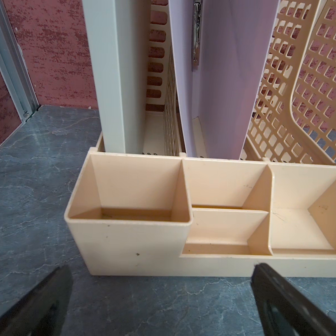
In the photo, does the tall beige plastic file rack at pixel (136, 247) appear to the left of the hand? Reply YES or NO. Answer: YES
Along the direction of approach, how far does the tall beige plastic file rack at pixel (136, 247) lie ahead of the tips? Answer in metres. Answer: 0.039 m
